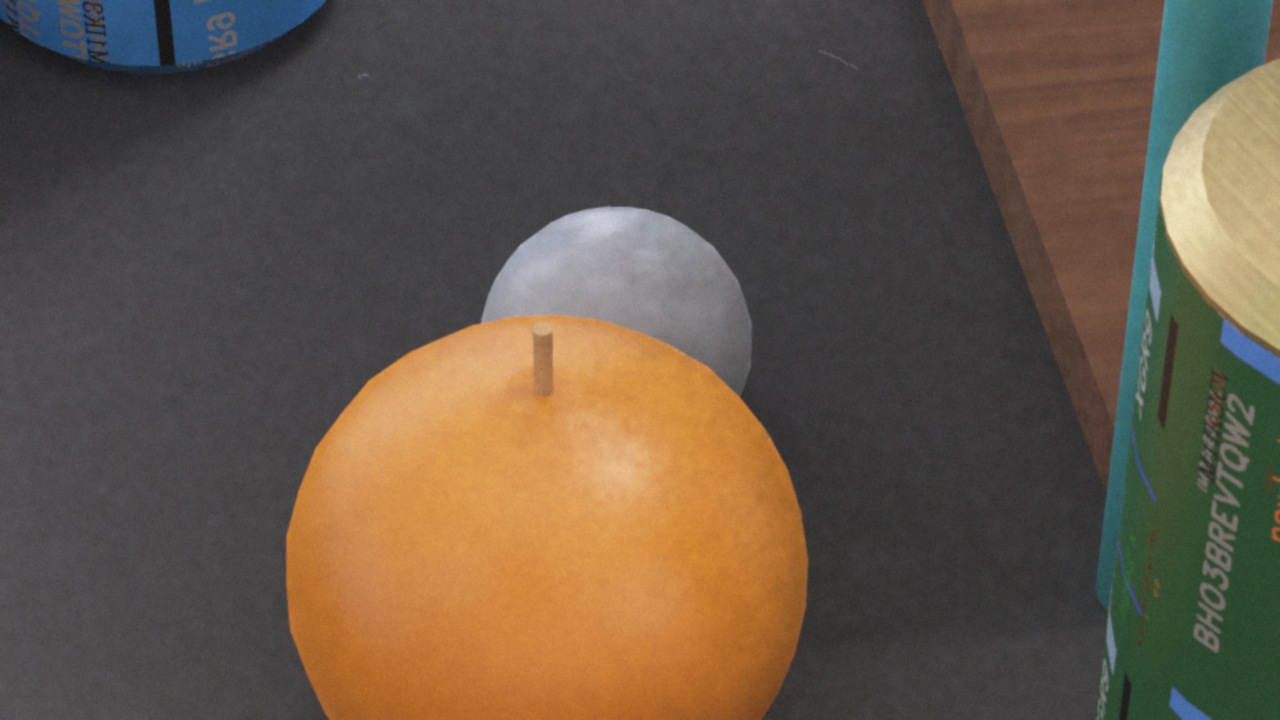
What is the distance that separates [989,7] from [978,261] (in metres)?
0.053

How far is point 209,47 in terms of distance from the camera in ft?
2.004

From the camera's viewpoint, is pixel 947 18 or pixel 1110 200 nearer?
pixel 1110 200

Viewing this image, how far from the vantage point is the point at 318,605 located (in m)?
0.464

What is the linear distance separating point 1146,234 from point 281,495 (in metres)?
0.139

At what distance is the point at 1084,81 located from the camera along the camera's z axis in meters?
0.596

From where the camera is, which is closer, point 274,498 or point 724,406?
point 724,406

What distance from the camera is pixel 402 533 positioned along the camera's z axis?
1.489ft

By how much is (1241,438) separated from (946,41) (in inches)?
9.21

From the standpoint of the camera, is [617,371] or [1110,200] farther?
[1110,200]

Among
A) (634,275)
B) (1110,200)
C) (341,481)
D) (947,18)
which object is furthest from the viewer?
(947,18)

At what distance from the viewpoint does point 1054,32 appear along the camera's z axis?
0.607 meters

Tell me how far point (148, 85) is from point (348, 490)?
0.568 feet

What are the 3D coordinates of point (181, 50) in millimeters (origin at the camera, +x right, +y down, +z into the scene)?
(-76, -52, 610)

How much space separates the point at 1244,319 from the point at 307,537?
13.6 cm

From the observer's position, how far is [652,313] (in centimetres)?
51.7

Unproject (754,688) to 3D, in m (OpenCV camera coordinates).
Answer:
(0.015, 0.042, 0.467)

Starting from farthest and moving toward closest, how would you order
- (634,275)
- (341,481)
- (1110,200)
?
(1110,200) → (634,275) → (341,481)

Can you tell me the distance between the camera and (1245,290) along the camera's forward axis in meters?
0.388

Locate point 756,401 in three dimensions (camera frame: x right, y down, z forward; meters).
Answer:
(0.018, 0.006, 0.556)

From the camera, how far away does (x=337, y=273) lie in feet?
1.900

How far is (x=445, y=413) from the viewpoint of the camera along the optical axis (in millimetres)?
461

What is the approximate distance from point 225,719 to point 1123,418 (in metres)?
0.130
